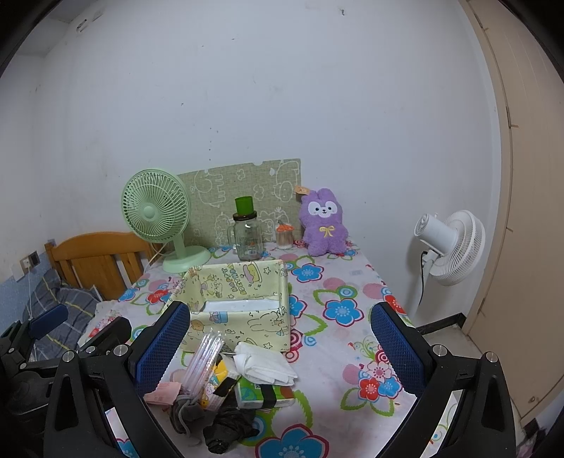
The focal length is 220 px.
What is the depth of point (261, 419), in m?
0.209
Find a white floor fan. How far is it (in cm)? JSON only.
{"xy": [455, 242], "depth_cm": 56.2}
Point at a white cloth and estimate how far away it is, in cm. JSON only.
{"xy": [259, 364], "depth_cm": 23.1}
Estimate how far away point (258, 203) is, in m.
0.723
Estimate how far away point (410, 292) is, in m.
0.879
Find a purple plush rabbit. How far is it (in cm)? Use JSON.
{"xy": [326, 234], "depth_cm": 61.2}
